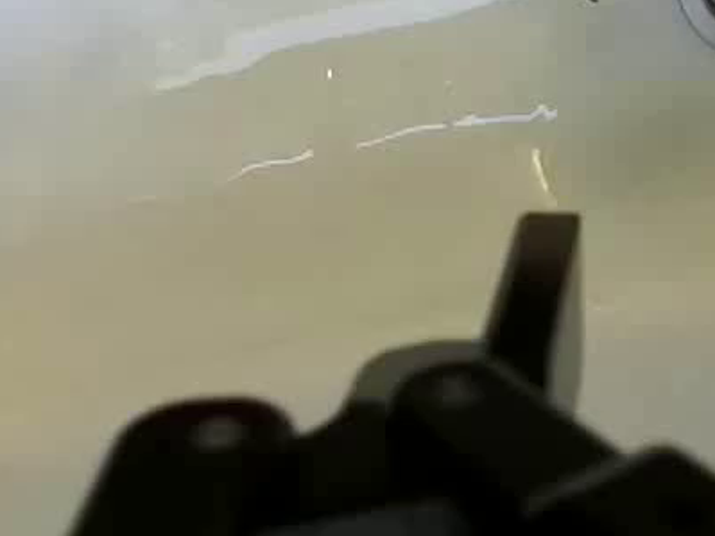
In this picture, how far from the camera is the spot at pixel x=332, y=239 (mm)? 718
Work out how far the spot at pixel x=649, y=151 is from the camera's viewpoint. (in mm) 673
Depth to the spot at pixel x=153, y=250, please. (in mm) 734
